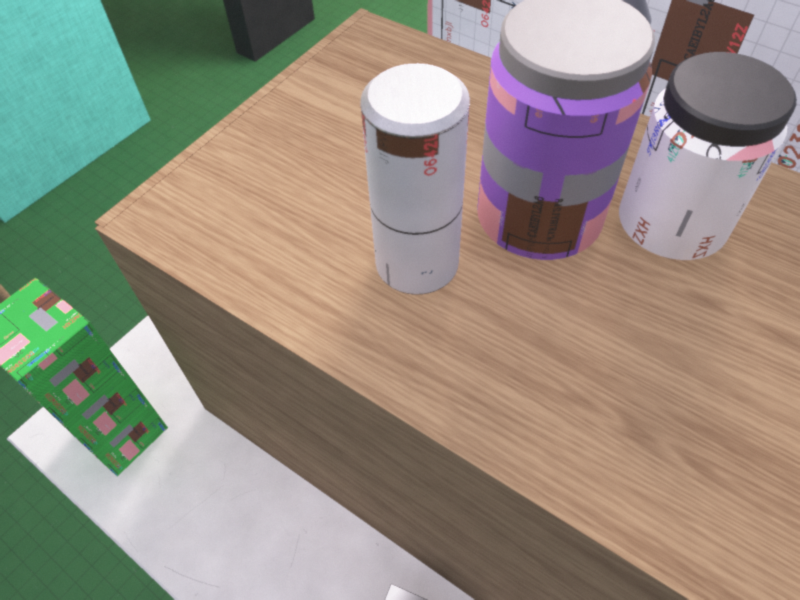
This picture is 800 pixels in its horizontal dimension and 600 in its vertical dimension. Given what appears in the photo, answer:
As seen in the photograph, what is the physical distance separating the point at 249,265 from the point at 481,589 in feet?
1.042

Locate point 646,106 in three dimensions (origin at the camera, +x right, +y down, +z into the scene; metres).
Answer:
(0.306, -0.240, 0.827)

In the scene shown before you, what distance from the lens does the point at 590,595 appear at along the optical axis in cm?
38.8

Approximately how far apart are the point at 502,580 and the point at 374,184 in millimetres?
304

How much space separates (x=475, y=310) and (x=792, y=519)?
0.196 m

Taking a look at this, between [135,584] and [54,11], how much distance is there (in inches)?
57.01

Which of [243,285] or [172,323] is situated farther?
[172,323]

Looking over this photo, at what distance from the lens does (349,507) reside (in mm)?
608

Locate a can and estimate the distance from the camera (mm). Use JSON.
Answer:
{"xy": [416, 173], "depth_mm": 328}

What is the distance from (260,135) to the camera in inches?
19.94

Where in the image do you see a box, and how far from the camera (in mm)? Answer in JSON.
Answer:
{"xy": [75, 376], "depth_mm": 532}

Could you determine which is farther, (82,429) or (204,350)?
(82,429)

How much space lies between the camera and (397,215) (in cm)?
35.5

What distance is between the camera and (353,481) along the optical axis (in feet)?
1.739

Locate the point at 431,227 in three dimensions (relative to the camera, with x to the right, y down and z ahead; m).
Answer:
(0.017, -0.039, 0.362)

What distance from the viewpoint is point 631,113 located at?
341 mm

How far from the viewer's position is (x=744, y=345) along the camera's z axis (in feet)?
1.273

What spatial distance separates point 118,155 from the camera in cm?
209.5

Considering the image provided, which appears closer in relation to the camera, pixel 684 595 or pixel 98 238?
pixel 684 595
